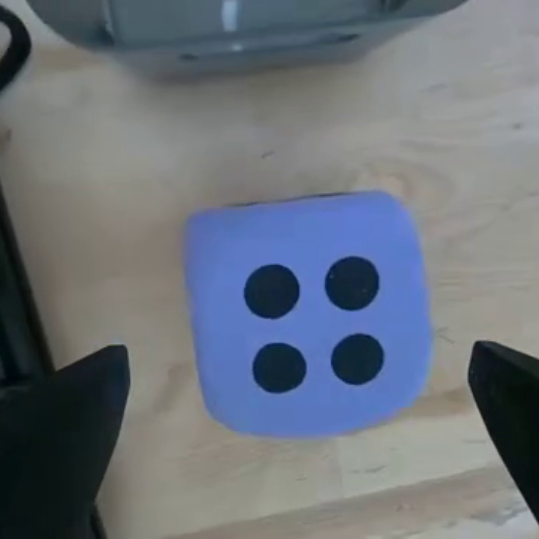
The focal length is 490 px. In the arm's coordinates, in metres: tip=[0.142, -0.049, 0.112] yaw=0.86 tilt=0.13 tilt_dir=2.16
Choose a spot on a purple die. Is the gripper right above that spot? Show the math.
Purple die: at (306, 316)
Going straight down, the gripper lands at: (278, 303)
Offset right in the image ≈ 0.008 m
Offset up in the image ≈ -0.003 m
Image right, in the arm's axes = (cos(yaw), sin(yaw)) = (cos(0.86), sin(0.86)) = (0.652, 0.758)
Image up, in the arm's axes = (-sin(yaw), cos(yaw)) = (-0.758, 0.652)
Move = offset right × image right + offset up × image up = 0.008 × (0.652, 0.758) + (-0.003) × (-0.758, 0.652) = (0.007, 0.004) m
Goal = tip + move = (0.142, -0.049) + (0.007, 0.004) = (0.149, -0.045) m
Distance to move = √(0.007² + 0.004²) = 0.008 m
Lined up (within 0.02 m)? 0.008 < 0.02, so yes
